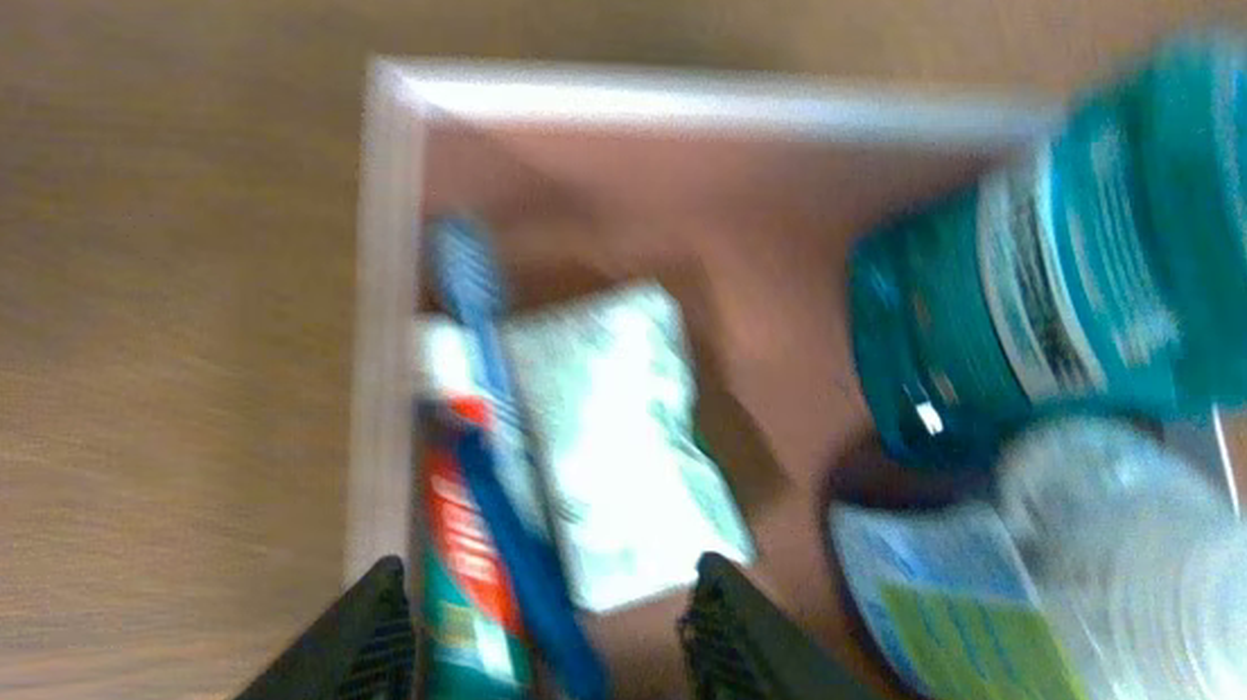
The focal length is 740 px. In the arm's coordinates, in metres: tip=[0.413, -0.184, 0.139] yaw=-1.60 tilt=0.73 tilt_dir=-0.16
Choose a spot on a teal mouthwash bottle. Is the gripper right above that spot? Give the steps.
Teal mouthwash bottle: at (1069, 290)
Spot straight below the gripper: (506, 560)
Error right in the picture ≈ 0.121 m
Error up in the picture ≈ 0.061 m
Picture right, in the arm's axes = (cos(yaw), sin(yaw)) = (cos(-1.60), sin(-1.60)) = (-0.029, -1.000)
Picture up, in the arm's axes = (-sin(yaw), cos(yaw)) = (1.000, -0.029)
Move = error right × picture right + error up × picture up = 0.121 × (-0.029, -1.000) + 0.061 × (1.000, -0.029) = (0.057, -0.123) m
New position = tip + move = (0.413, -0.184) + (0.057, -0.123) = (0.470, -0.307) m
Length of the move = √(0.057² + (-0.123)²) = 0.136 m
Lined up (within 0.02 m)? 0.136 ≥ 0.02, so no
